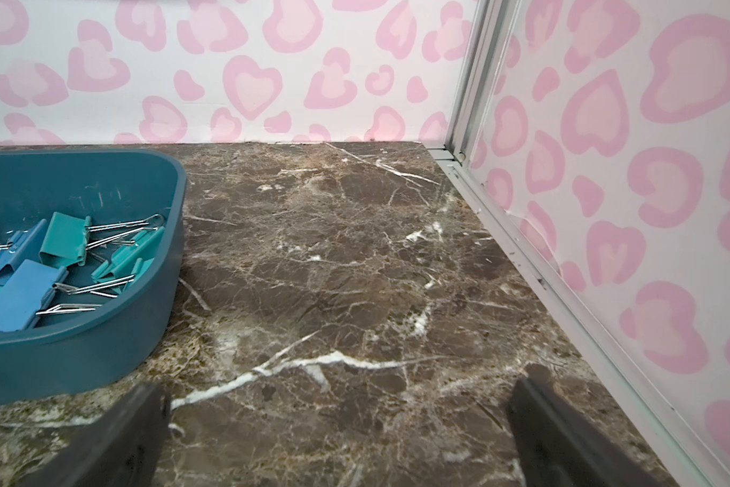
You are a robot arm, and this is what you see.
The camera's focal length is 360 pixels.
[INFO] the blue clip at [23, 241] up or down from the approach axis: Down.
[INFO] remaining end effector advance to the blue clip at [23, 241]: 15.7 centimetres.
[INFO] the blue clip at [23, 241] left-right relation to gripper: Left.
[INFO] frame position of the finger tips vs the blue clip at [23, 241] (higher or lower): Lower.
